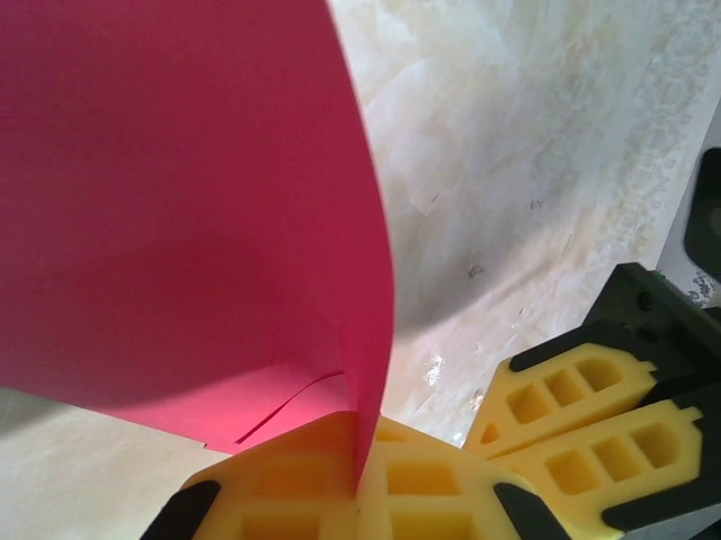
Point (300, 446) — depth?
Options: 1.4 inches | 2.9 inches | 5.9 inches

2.9 inches

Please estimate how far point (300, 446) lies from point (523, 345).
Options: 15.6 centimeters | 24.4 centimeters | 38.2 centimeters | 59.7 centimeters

24.4 centimeters

